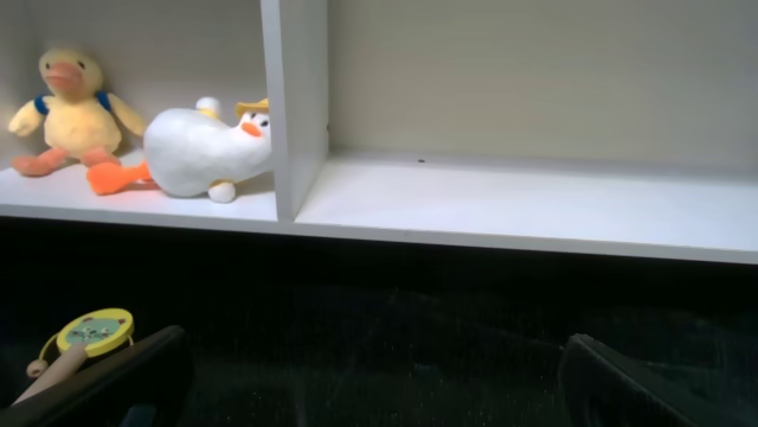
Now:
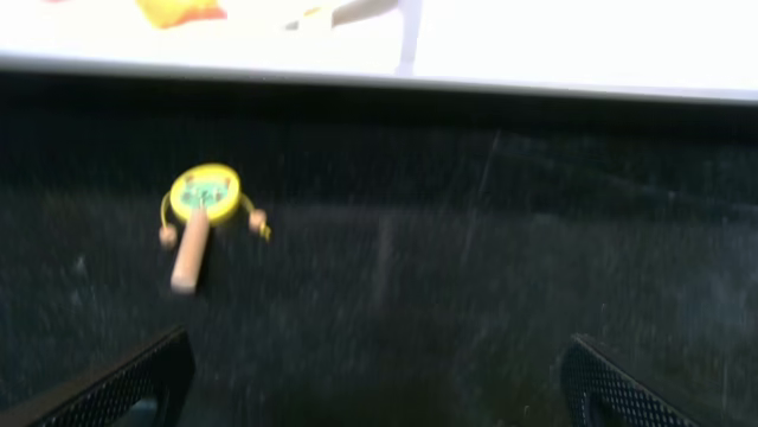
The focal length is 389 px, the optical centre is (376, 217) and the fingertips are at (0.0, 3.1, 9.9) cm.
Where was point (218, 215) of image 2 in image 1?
[94, 352]
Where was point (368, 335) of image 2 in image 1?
out of view
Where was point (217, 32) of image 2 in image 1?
[142, 198]
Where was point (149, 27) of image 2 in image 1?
[92, 195]
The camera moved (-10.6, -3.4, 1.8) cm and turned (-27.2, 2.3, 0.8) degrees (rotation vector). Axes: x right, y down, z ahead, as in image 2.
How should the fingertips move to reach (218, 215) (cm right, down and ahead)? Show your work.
Match in image 1: (94, 352)
Lens distortion: small
Corrected for the turn = (94, 352) rotated by (27.2, -2.3, -0.8) degrees = (85, 167)
Shift in x = 85 − 218 = -133 px
Pixels from centre = 85 − 376 = -291 px
Depth = (focal length × move right − pixels from centre × move ahead) / shift = (389 × (-10.6) − (-291) × 1.8) / (-133) = (-4123.4 − (-523.8)) / (-133) = -3599.6 / (-133) = 27.1 cm
Right of the camera = (x − centre x) × depth / focal length = (218 − 376) × 27.1 / 389 = -11.0 cm
Down from the camera = (y − centre y) × depth / focal length = (215 − 217) × 27.1 / 389 = -0.1 cm
From the fingertips = (right, down, depth) − fingertips = (-11.0, -0.1, 27.1) − (0.0, 3.1, 9.9) = (-11.0, -3.2, 17.2) cm
If I closed now, would that point be between the fingertips? no
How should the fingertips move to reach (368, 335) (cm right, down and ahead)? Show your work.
Match in image 1: out of view, so can't triangulate
Depth by eye ≈ 24.1 cm
Right of the camera = (x − centre x) × depth / focal length = (368 − 376) × 24.1 / 389 = -0.5 cm
Down from the camera = (y − centre y) × depth / focal length = (335 − 217) × 24.1 / 389 = 7.3 cm
From the fingertips = (right, down, depth) − fingertips = (-0.5, 7.3, 24.1) − (0.0, 3.1, 9.9) = (-0.5, 4.2, 14.2) cm
If I closed now, would that point be between the fingertips? no
